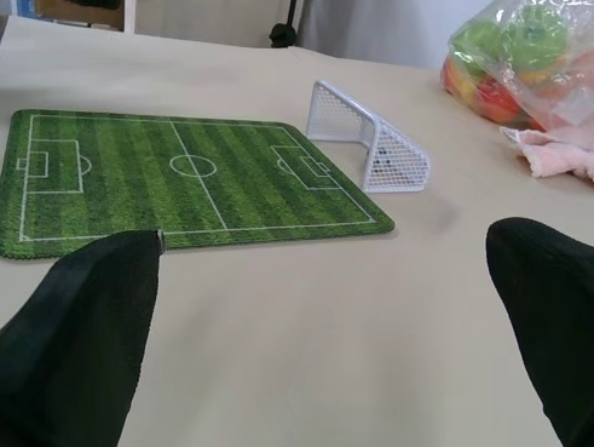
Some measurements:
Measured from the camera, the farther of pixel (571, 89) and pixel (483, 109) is pixel (483, 109).
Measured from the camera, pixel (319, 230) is 29.8 cm away.
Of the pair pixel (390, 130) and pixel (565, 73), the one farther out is pixel (565, 73).
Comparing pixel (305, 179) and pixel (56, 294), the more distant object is pixel (305, 179).
